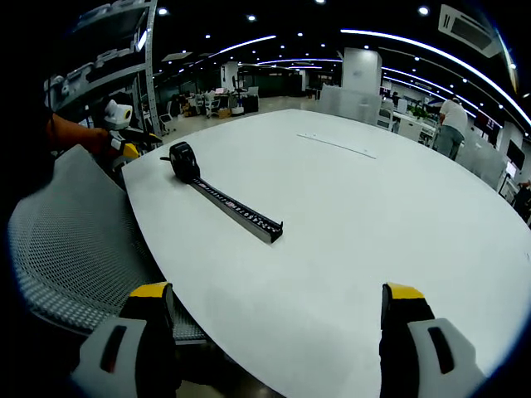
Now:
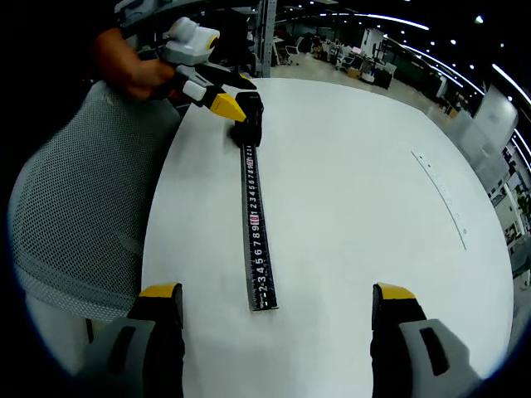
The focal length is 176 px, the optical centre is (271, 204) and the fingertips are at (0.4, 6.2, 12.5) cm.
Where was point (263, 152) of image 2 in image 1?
[209, 179]
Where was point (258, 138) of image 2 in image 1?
[198, 172]
